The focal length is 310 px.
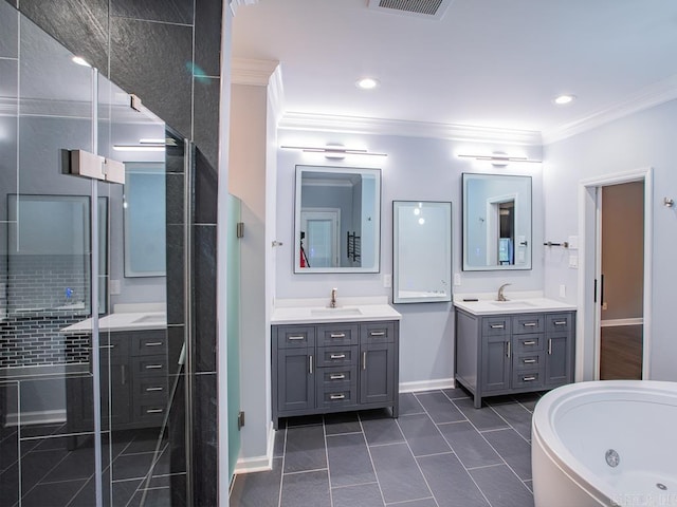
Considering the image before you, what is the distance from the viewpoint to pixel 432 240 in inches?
124

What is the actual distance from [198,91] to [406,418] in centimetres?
275

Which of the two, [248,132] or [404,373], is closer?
[248,132]

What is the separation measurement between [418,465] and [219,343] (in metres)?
1.69

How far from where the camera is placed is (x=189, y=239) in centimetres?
120

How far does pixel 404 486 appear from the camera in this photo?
1.90 metres

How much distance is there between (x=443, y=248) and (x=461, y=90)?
1.45 meters

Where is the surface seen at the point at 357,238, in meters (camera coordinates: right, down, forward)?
(0.18, -0.15, 3.02)

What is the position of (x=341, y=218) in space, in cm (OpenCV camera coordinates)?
(3, -34, 299)

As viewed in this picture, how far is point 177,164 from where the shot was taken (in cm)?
114

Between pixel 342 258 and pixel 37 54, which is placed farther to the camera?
pixel 342 258

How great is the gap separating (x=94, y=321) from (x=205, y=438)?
752 mm

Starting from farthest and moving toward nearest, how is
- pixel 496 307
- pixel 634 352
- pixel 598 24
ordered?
pixel 634 352 > pixel 496 307 > pixel 598 24

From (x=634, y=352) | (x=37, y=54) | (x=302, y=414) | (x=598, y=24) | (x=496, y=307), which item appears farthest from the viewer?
(x=634, y=352)

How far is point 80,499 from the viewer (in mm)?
757

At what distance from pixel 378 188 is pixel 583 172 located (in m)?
1.97

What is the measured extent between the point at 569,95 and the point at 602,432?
2.48 m

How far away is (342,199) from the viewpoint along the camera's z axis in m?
3.01

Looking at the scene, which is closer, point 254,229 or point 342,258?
point 254,229

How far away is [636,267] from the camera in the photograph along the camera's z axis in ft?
17.0

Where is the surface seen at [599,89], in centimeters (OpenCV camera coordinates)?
(202, -127, 239)

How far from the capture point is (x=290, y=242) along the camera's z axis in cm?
293

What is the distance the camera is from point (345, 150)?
2.95 meters
